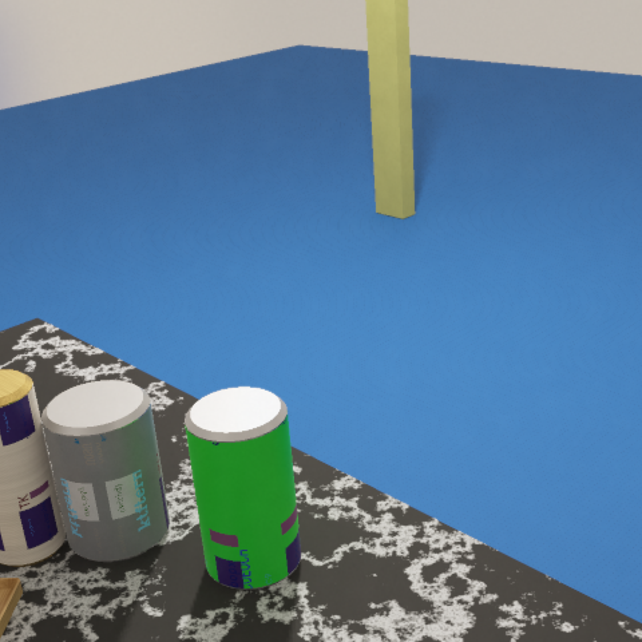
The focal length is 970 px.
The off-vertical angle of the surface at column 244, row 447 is 1 degree.
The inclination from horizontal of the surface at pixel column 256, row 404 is 0 degrees.
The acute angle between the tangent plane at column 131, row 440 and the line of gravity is 0 degrees.
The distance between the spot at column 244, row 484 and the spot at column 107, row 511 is 11.5 cm.
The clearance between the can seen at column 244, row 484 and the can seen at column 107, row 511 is 4.0 cm.
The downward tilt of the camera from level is 24 degrees.
